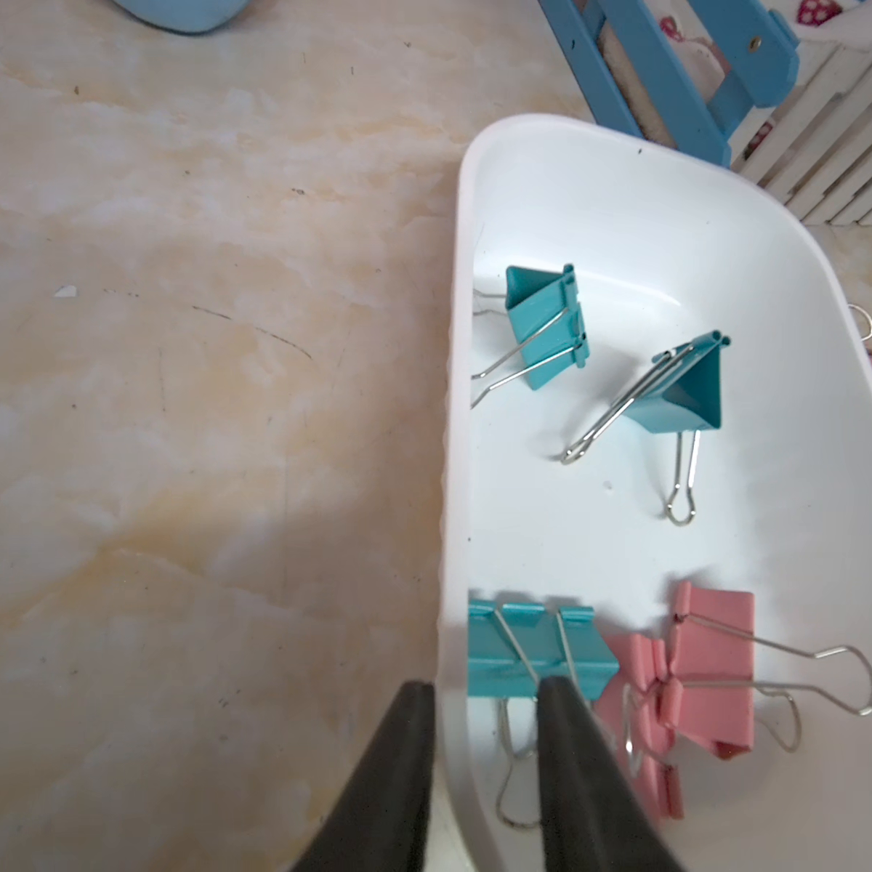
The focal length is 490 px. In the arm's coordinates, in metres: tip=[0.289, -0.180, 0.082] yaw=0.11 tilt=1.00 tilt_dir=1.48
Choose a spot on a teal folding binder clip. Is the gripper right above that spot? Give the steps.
Teal folding binder clip: pixel (529, 643)
Spot straight below the gripper: (469, 707)
Gap right in the image ≈ 0.034 m
Gap up in the image ≈ 0.017 m
Image right, in the arm's axes = (cos(yaw), sin(yaw)) = (cos(0.11), sin(0.11)) = (0.994, 0.110)
Image up, in the arm's axes = (-sin(yaw), cos(yaw)) = (-0.110, 0.994)
Move = gap right · image right + gap up · image up = 0.034 · (0.994, 0.110) + 0.017 · (-0.110, 0.994) = (0.032, 0.021) m
New position = tip + move = (0.289, -0.180) + (0.032, 0.021) = (0.321, -0.159) m
Length of the move = √(0.032² + 0.021²) = 0.038 m
Lined up (within 0.02 m)? 0.038 ≥ 0.02, so no
